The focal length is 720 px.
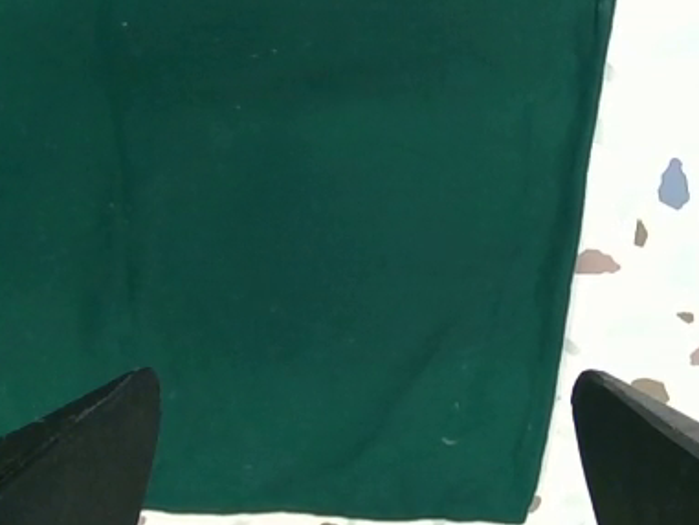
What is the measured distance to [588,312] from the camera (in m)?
0.32

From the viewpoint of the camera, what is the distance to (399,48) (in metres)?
0.27

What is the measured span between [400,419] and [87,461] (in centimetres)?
23.4

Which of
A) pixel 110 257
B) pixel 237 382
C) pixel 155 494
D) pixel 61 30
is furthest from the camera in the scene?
pixel 155 494

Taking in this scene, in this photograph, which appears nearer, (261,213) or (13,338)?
(261,213)

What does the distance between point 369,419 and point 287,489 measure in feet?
0.19

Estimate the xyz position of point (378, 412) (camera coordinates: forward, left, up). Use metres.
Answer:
(0.331, -0.014, -0.069)

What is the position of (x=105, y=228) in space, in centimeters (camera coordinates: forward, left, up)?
(29.8, 9.9, 1.4)

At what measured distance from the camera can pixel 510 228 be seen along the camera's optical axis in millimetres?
297

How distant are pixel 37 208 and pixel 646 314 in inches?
10.32

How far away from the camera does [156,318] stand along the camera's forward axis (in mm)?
314

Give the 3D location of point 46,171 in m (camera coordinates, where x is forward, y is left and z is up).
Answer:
(0.290, 0.119, 0.036)

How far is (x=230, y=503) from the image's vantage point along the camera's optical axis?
35.2 centimetres

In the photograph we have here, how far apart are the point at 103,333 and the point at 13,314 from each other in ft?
0.13

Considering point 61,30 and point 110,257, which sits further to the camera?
point 110,257

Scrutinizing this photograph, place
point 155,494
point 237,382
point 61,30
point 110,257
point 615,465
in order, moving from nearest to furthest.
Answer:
point 615,465, point 61,30, point 110,257, point 237,382, point 155,494

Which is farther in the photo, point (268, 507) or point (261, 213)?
point (268, 507)

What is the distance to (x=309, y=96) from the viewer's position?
277mm

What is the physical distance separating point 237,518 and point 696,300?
0.799 ft

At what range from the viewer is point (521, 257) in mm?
301

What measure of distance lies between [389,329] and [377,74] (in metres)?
0.11

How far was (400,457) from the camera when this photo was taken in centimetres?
34.1

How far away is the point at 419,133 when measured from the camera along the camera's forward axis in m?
0.28
